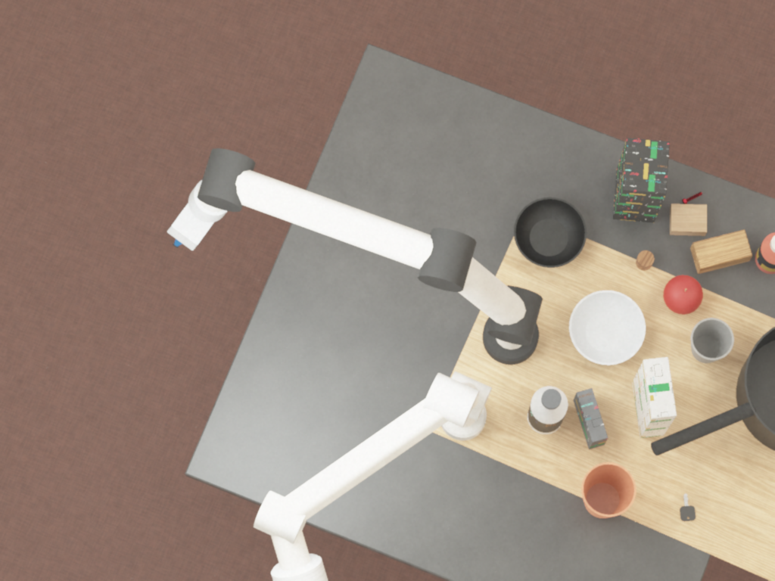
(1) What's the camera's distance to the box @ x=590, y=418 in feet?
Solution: 12.0 feet.
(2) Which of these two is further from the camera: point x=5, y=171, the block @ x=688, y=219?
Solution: Point x=5, y=171.
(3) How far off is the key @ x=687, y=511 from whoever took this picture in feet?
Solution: 12.1 feet.
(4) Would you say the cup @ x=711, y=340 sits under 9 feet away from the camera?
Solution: Nope.
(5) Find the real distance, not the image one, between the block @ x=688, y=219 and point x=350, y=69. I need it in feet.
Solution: 3.6 feet.
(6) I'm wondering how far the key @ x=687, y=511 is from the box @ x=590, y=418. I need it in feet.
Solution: 0.7 feet.
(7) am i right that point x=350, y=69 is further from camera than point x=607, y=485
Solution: Yep.
